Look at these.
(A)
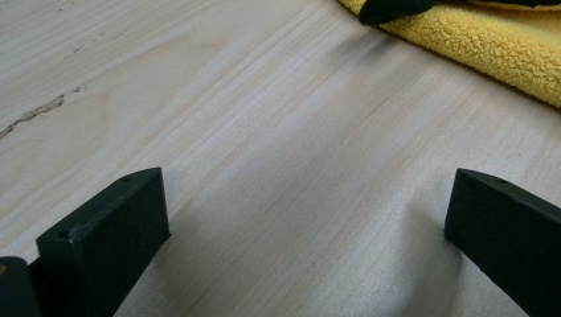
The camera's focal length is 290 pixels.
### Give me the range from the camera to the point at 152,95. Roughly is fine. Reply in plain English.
122 mm or so.

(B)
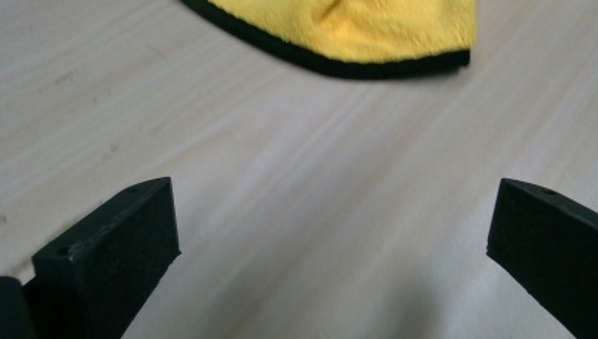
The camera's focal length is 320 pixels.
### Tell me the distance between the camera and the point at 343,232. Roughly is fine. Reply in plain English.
Depth: 125 mm.

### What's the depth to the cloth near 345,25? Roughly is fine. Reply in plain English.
Maybe 175 mm.

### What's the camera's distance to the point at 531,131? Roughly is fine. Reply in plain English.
149 mm, roughly.

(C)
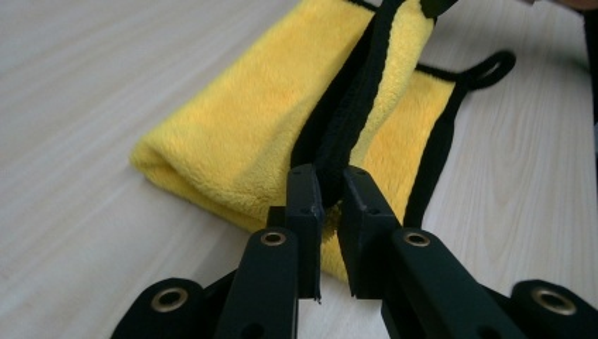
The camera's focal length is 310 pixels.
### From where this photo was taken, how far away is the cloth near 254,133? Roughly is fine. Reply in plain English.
Roughly 179 mm from the viewpoint.

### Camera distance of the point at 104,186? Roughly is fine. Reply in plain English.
Looks like 157 mm.

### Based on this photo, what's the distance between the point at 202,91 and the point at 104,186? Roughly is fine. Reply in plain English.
The distance is about 77 mm.

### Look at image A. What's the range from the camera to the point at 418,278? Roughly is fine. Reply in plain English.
Depth: 89 mm.

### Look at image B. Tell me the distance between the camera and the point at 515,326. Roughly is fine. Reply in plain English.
Maybe 108 mm.

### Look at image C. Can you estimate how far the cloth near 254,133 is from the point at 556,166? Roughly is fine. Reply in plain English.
About 225 mm.

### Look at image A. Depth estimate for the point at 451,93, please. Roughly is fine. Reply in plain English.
That's 122 mm.

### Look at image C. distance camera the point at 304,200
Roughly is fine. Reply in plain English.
Somewhere near 84 mm.

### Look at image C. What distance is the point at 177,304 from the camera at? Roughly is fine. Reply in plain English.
It's 56 mm away.

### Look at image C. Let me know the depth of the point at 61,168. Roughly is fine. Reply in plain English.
Roughly 158 mm from the viewpoint.

